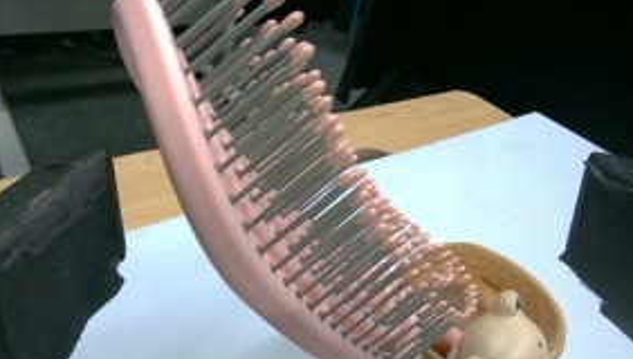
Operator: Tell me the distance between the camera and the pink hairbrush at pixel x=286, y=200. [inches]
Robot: about 3.3 inches
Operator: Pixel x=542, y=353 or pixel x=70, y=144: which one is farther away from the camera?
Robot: pixel x=70, y=144
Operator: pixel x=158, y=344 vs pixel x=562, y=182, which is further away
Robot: pixel x=562, y=182
